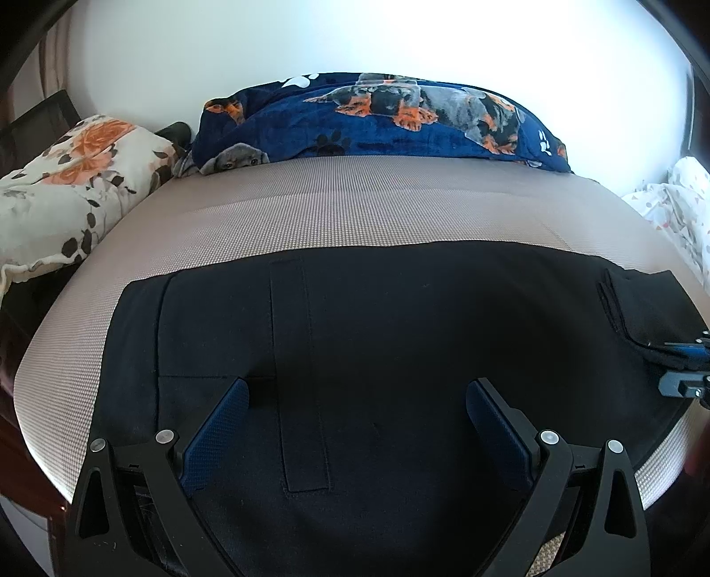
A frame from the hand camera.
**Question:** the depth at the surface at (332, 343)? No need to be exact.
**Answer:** 12 cm

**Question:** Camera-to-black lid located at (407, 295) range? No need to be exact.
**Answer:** no black lid visible

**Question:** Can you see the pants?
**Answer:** yes

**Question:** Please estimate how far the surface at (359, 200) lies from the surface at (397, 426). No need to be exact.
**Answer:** 25 cm

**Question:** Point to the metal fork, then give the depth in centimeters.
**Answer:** not in frame

